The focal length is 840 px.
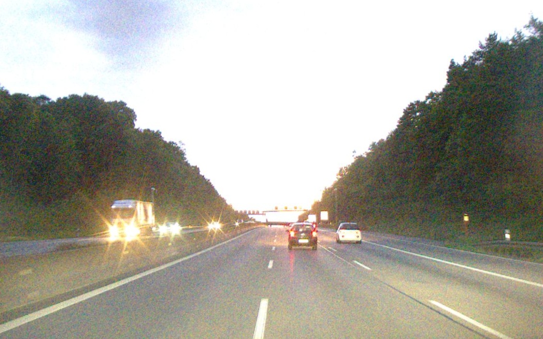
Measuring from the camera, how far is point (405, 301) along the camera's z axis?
653 inches

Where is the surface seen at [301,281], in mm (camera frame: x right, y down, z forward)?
(791, 2811, 21867)

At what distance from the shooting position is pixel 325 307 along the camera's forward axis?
1517 cm

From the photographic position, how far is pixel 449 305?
1603cm

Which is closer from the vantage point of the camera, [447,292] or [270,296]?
[270,296]

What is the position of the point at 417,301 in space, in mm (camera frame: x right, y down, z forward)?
(2934, 2535, 16640)

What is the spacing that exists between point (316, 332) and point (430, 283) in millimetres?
10702

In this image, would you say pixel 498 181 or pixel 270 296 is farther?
pixel 498 181

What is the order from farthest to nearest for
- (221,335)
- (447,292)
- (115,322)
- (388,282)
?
(388,282), (447,292), (115,322), (221,335)

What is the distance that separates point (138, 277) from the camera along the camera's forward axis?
22843 mm

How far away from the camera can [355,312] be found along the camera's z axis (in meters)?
14.2

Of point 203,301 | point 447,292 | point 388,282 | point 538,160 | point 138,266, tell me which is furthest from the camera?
point 538,160

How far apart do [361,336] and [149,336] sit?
9.48 ft

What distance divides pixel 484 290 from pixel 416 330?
8078mm

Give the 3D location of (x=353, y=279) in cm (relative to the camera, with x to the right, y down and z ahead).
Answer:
(227, 292, 2310)

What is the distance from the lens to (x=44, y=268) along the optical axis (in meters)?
16.8

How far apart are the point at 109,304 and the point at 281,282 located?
21.2 feet

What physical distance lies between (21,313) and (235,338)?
15.0ft

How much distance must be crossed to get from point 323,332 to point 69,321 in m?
3.98

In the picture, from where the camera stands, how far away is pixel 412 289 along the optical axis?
1982 centimetres

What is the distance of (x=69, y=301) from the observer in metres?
15.9

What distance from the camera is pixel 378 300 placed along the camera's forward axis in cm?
1680

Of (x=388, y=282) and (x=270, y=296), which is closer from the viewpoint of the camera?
(x=270, y=296)
